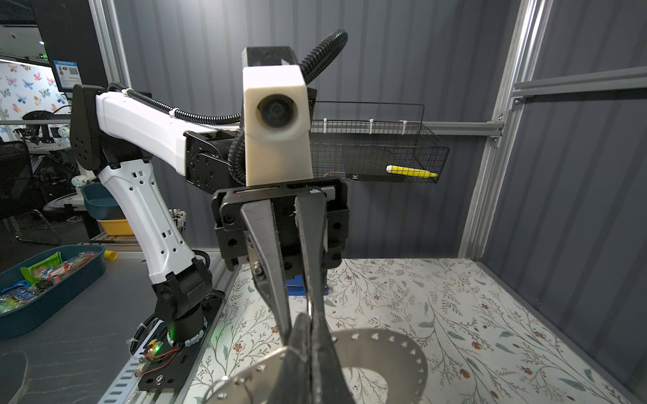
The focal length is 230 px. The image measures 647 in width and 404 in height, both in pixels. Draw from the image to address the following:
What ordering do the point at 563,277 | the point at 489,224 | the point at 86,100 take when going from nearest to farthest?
the point at 86,100
the point at 563,277
the point at 489,224

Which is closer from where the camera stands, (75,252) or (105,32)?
(105,32)

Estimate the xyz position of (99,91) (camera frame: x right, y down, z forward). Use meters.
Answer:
(-0.306, -0.143, 0.327)

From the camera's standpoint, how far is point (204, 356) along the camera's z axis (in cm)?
41.8

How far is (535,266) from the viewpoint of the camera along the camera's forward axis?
0.55 meters

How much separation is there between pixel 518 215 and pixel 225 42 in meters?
0.87

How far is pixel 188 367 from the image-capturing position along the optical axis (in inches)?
15.44

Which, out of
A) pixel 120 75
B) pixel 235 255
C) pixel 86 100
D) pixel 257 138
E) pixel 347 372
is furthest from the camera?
pixel 120 75

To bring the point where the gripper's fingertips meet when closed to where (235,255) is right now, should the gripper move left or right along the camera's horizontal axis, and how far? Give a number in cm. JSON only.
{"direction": "left", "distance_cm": 5.7}

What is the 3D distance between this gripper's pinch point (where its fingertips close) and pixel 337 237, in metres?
0.10

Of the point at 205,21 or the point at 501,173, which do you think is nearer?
the point at 205,21

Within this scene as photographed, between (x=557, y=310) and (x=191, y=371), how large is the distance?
767 millimetres

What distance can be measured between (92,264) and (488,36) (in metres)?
1.15

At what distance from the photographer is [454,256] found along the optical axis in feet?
2.49

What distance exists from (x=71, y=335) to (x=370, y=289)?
2.118ft

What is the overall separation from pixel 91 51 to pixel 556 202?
1.23 m

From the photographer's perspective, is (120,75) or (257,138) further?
(120,75)

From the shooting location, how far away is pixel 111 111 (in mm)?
324

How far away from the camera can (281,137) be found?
13.8cm

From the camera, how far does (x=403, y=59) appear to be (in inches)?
23.08

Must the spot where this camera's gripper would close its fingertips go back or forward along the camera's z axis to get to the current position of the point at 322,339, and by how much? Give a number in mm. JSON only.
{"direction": "back", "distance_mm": 18}

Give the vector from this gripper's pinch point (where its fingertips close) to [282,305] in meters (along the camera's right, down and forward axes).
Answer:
(-0.013, -0.002, 0.013)

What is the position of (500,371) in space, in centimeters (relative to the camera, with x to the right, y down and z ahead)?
(33.3, 28.8, 39.8)

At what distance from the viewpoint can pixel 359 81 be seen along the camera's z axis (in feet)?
1.97

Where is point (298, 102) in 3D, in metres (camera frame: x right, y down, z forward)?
(-0.007, -0.048, 0.124)

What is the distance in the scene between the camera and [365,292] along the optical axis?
57.0 cm

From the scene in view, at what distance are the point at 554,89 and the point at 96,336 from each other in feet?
3.49
